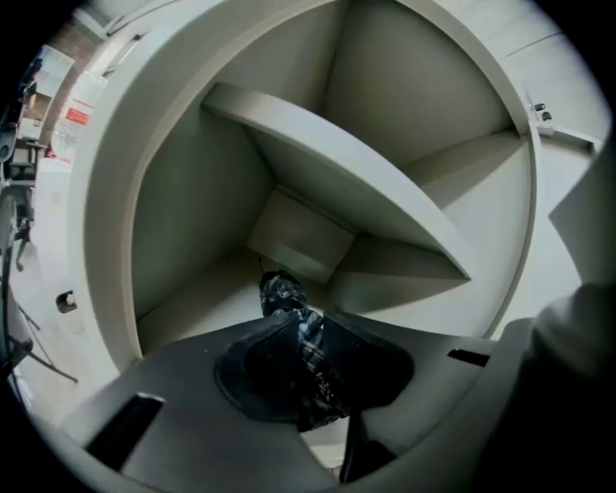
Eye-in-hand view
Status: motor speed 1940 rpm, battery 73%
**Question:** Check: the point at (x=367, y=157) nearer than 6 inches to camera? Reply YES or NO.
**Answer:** YES

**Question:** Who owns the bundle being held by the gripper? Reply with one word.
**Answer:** Unknown

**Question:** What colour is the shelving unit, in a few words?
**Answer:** Off-white or pale grey

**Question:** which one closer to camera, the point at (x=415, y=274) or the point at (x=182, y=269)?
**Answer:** the point at (x=182, y=269)

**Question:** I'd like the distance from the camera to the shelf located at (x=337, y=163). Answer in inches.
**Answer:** about 2.9 inches

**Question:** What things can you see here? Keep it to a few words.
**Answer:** Shelving unit, patterned dark bundle, gripper, background clutter

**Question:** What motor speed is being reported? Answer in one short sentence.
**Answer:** The motor speed is 1940 rpm.

